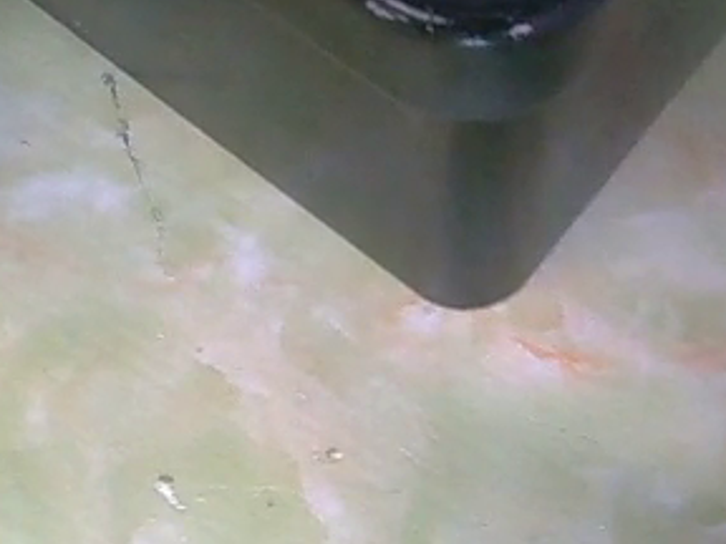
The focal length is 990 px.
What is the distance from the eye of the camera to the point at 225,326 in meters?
0.167

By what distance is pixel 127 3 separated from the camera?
0.159 meters

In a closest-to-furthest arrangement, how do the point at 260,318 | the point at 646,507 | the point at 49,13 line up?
the point at 646,507
the point at 260,318
the point at 49,13

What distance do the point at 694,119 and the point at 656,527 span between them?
0.234 feet

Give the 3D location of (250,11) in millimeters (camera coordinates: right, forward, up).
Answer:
(-14, 127, 34)

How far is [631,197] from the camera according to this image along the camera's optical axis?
165mm

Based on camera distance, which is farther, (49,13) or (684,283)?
(49,13)

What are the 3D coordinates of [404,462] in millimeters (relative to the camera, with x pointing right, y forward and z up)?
(7, 154, -30)

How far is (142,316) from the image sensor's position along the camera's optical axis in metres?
0.170

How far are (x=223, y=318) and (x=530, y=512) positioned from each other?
5.9 cm

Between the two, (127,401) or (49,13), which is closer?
(127,401)

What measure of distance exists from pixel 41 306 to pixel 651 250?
10.4 centimetres

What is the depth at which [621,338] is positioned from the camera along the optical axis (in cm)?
15.6

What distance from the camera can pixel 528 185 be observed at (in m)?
0.128

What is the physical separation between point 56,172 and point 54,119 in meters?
0.011

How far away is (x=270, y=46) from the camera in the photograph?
0.132 meters

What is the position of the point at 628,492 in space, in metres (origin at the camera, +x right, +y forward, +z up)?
(0.041, 0.147, -0.033)

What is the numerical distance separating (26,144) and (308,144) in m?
0.065

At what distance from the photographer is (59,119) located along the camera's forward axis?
0.613 feet

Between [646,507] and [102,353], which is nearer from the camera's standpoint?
[646,507]

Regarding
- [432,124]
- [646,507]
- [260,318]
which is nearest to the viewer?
[432,124]

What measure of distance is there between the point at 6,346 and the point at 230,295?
39 mm

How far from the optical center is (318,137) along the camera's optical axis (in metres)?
0.144
